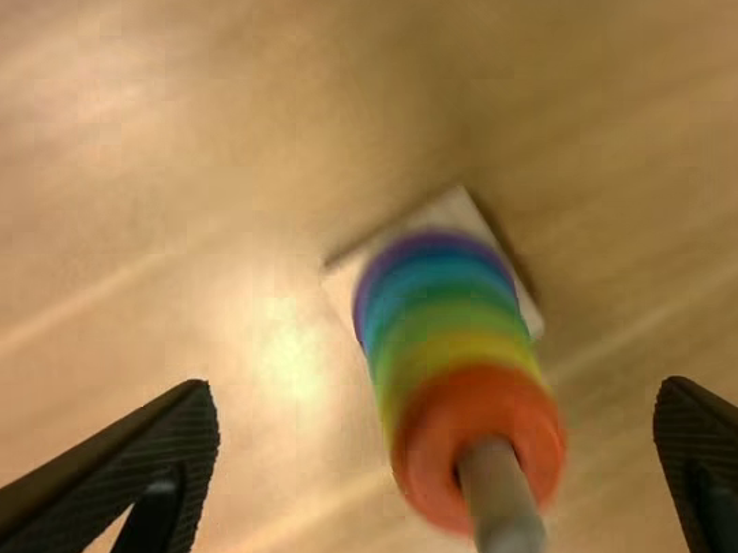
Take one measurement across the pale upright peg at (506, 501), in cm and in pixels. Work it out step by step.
True size: about 1.3 cm
Endpoints: (471, 513), (531, 493)
Apparent size = sqrt((531 - 471)^2 + (513 - 493)^2) = 63 px
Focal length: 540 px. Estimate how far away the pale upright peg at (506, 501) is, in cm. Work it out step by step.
Depth = focal length * true size / apparent size = 540 * 1.3 / 63 = 11.1 cm
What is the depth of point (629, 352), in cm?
29.9
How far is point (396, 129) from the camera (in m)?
0.27
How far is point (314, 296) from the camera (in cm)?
27.6
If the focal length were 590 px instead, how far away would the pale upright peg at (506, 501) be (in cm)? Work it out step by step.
Depth = focal length * true size / apparent size = 590 * 1.3 / 63 = 12.2 cm
